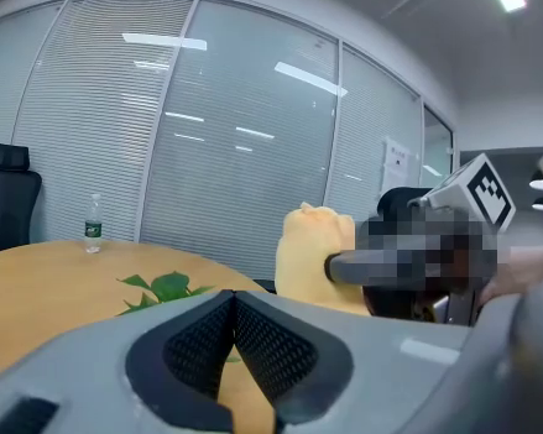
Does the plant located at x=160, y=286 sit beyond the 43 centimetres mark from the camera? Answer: no
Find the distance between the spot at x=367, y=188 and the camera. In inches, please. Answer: 53.8 inches
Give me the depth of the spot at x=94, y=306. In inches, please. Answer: 11.8 inches
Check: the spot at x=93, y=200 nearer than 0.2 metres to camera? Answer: no
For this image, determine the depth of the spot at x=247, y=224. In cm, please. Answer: 107.9 centimetres
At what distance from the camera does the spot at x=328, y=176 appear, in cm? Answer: 121.9 centimetres
